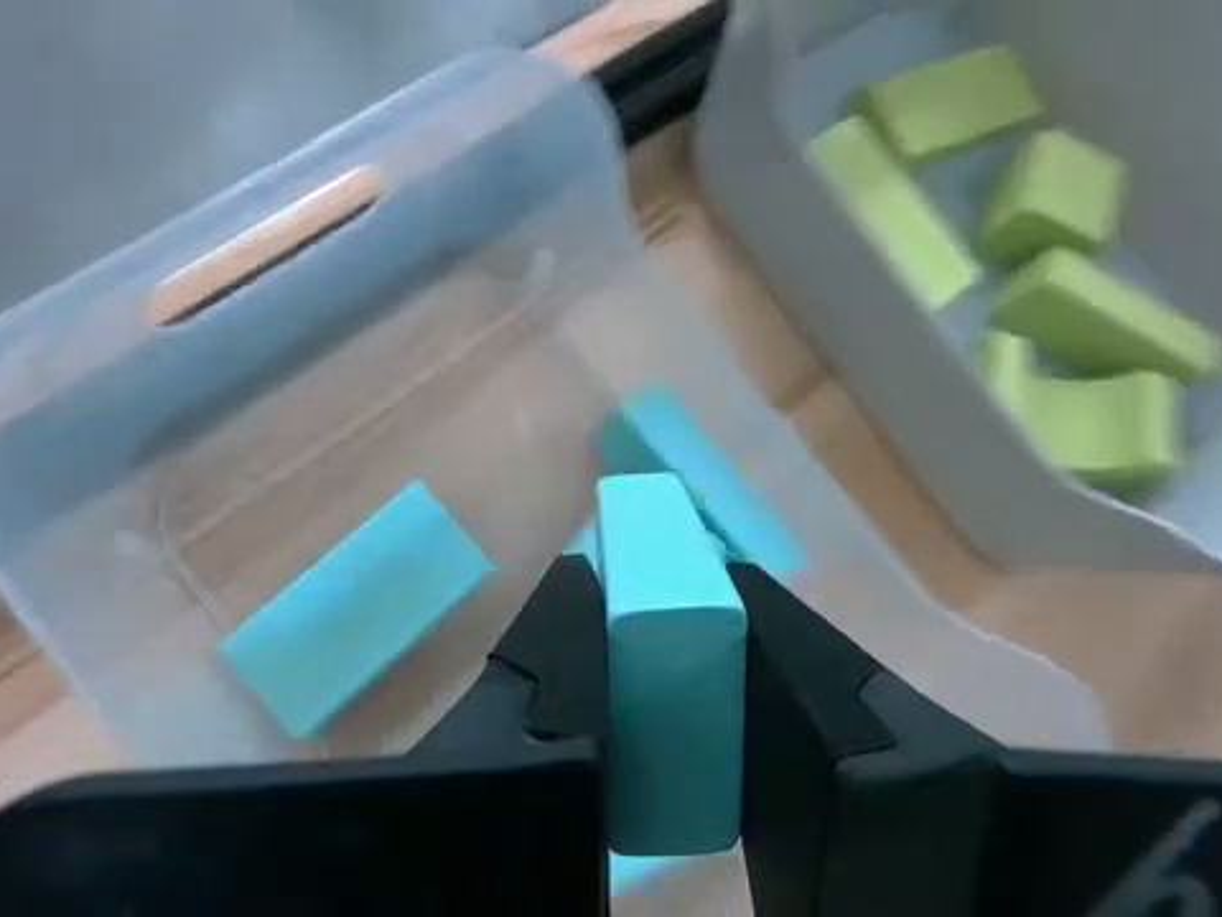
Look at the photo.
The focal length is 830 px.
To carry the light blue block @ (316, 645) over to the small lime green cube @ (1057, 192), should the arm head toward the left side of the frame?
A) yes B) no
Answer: B
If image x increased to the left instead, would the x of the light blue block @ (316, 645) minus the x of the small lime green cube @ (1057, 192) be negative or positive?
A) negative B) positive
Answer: B
